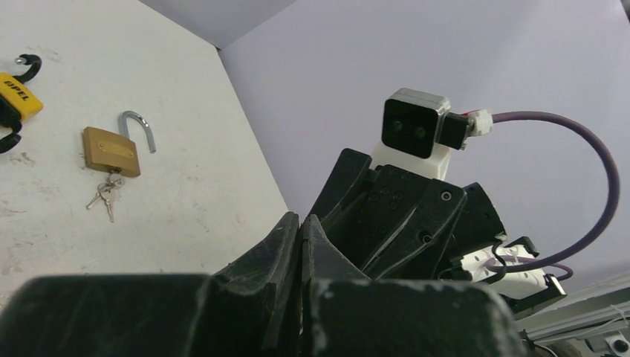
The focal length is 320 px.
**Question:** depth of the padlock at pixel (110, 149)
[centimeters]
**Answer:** 39.1 centimeters.

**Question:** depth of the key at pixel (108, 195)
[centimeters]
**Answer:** 37.8 centimeters.

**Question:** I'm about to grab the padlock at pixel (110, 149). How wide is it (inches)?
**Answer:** 2.5 inches.

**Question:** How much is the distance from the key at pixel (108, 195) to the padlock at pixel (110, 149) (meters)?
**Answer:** 0.058 meters.

